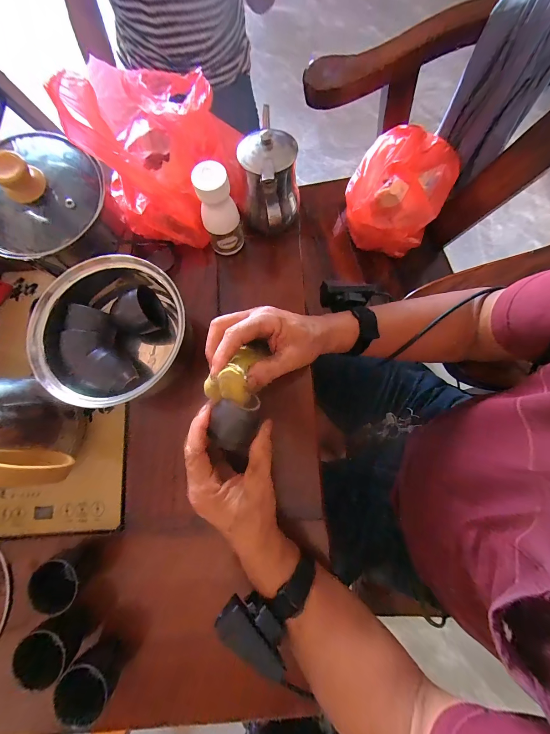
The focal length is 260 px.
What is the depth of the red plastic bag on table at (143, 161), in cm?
34.5
